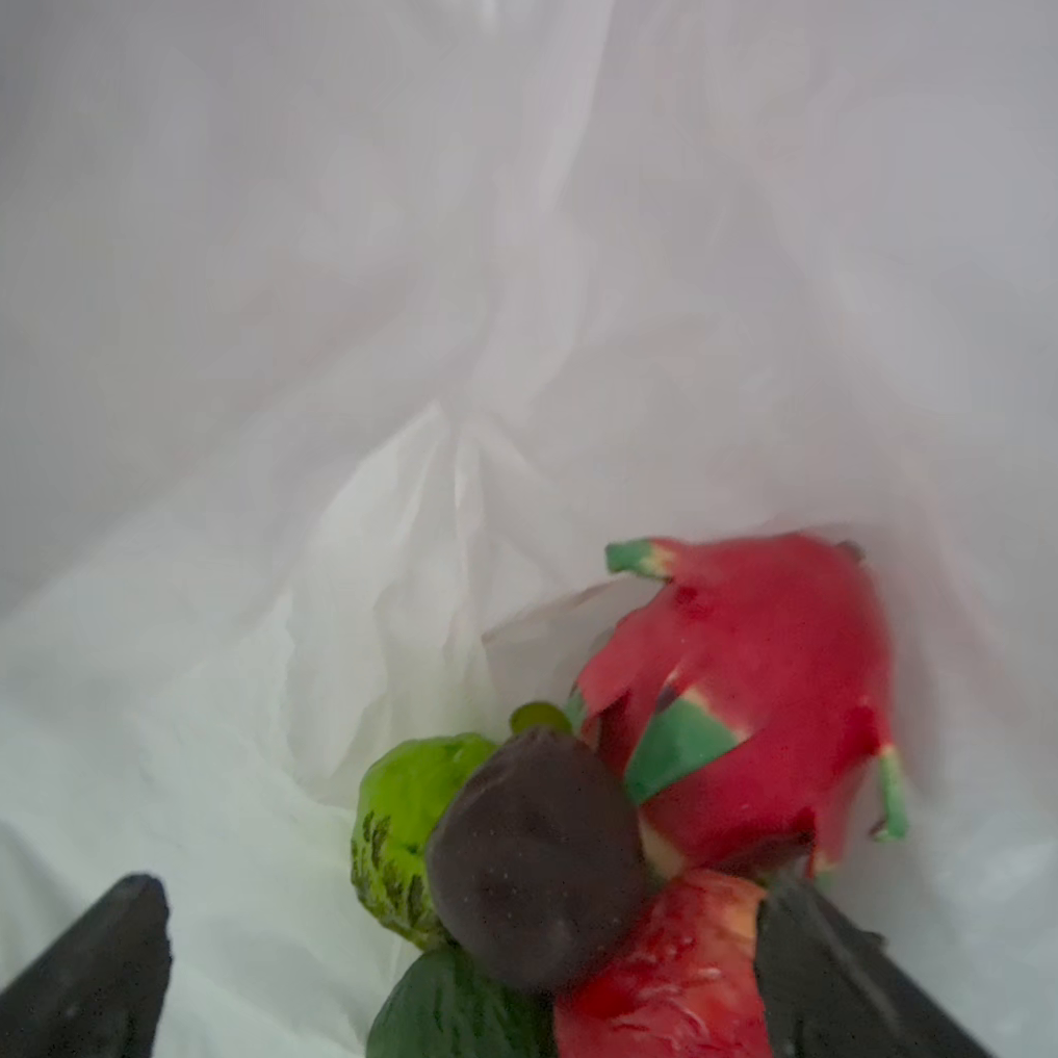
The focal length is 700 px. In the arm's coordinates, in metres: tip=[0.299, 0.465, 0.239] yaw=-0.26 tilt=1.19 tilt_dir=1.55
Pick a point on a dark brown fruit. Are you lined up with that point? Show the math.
Dark brown fruit: at (532, 861)
Where the gripper would land, going straight down: (693, 993)
Error right in the picture ≈ -0.031 m
Error up in the picture ≈ 0.028 m
Picture right, in the arm's axes = (cos(yaw), sin(yaw)) = (cos(-0.26), sin(-0.26)) = (0.966, -0.257)
Picture up, in the arm's axes = (-sin(yaw), cos(yaw)) = (0.257, 0.966)
Move = error right × picture right + error up × picture up = -0.031 × (0.966, -0.257) + 0.028 × (0.257, 0.966) = (-0.023, 0.035) m
Target = tip + move = (0.299, 0.465) + (-0.023, 0.035) = (0.276, 0.500) m
Distance to move = √((-0.023)² + 0.035²) = 0.042 m
Lined up (within 0.02 m)? 0.042 ≥ 0.02, so no
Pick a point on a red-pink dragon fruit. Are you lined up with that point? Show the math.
Red-pink dragon fruit: at (760, 669)
Where the gripper would land, going straight down: (693, 993)
Error right in the picture ≈ 0.034 m
Error up in the picture ≈ 0.074 m
Picture right, in the arm's axes = (cos(yaw), sin(yaw)) = (cos(-0.26), sin(-0.26)) = (0.966, -0.257)
Picture up, in the arm's axes = (-sin(yaw), cos(yaw)) = (0.257, 0.966)
Move = error right × picture right + error up × picture up = 0.034 × (0.966, -0.257) + 0.074 × (0.257, 0.966) = (0.052, 0.063) m
Target = tip + move = (0.299, 0.465) + (0.052, 0.063) = (0.351, 0.528) m
Distance to move = √(0.052² + 0.063²) = 0.082 m
Lined up (within 0.02 m)? 0.082 ≥ 0.02, so no
